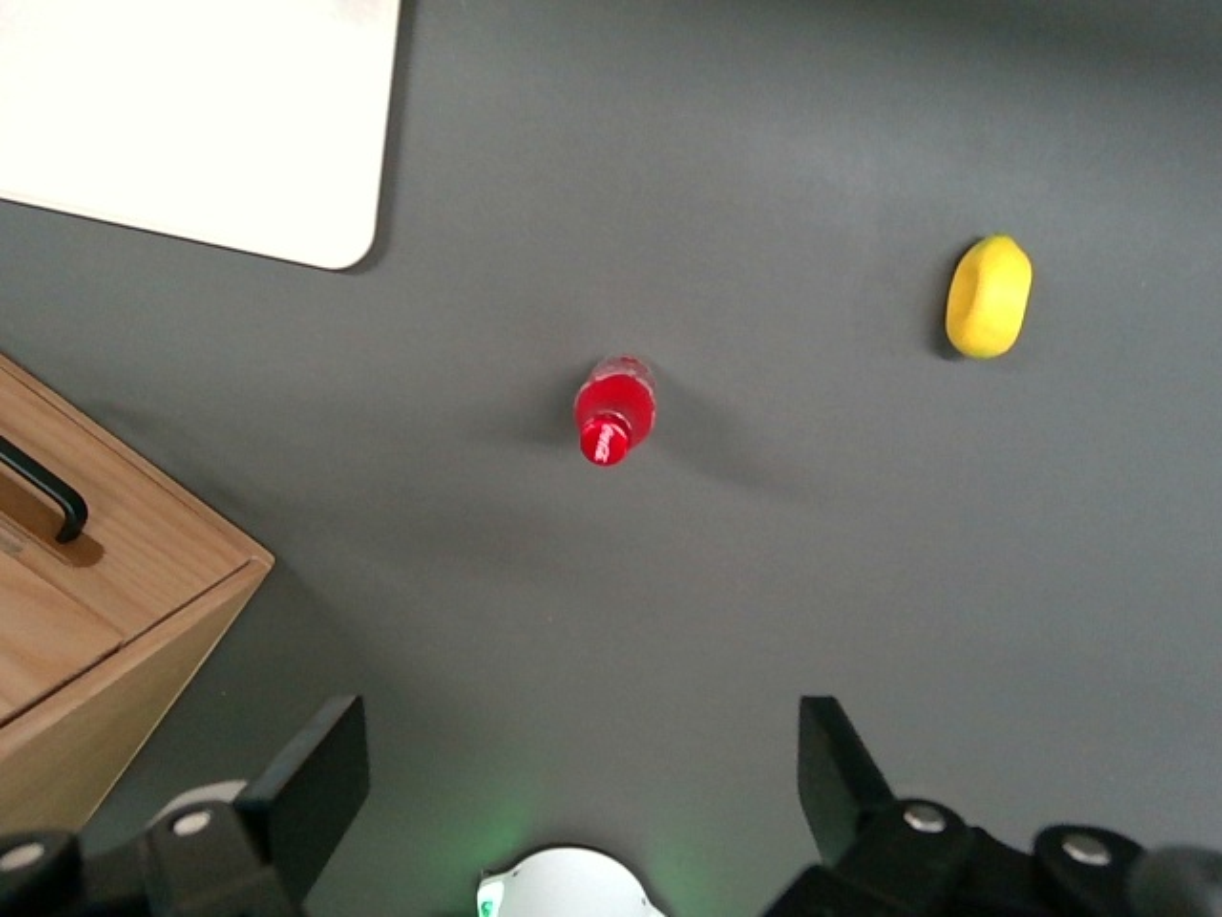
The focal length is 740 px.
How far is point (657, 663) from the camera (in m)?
0.650
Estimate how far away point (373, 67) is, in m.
0.532
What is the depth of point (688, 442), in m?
0.594
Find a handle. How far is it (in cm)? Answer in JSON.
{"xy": [69, 505], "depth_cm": 49.2}
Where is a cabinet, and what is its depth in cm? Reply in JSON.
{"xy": [115, 595], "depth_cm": 49.9}
